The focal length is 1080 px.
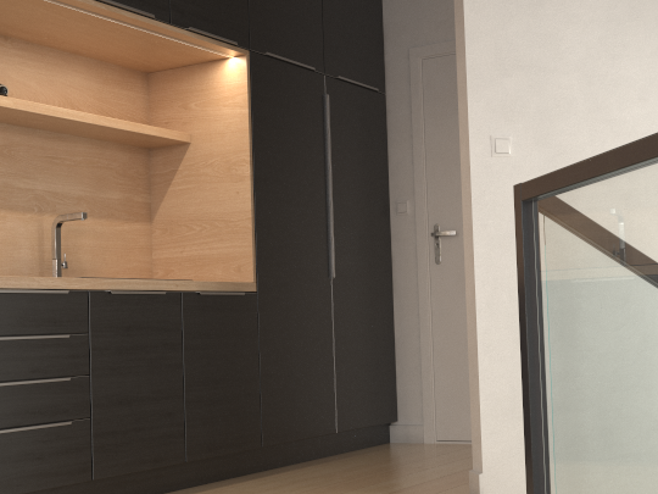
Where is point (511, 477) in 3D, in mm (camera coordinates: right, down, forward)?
(651, 825, 3813)

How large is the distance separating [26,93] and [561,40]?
2.22 metres

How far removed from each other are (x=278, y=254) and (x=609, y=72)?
1781mm

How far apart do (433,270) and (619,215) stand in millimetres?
3407

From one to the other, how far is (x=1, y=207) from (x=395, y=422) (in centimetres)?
241

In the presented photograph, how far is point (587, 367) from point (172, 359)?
88.6 inches

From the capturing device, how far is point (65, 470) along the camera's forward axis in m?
3.90

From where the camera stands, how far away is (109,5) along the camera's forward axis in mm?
4248

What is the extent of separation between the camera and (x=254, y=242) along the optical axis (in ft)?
16.0

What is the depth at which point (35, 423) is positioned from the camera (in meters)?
3.81

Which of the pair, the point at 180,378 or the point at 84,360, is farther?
the point at 180,378

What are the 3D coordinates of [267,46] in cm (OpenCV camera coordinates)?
(-28, -92, 507)

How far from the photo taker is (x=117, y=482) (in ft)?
13.7

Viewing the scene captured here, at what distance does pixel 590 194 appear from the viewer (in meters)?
2.49

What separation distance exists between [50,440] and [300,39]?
93.2 inches

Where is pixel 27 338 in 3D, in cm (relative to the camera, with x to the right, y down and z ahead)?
(-102, 31, 379)

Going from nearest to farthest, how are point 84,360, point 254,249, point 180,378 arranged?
1. point 84,360
2. point 180,378
3. point 254,249

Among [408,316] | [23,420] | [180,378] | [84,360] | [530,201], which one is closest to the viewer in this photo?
[530,201]

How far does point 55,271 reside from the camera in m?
4.59

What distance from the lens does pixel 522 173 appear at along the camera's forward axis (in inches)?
154

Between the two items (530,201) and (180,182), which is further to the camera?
(180,182)

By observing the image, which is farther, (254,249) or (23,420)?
(254,249)

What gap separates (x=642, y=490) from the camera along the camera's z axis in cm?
226
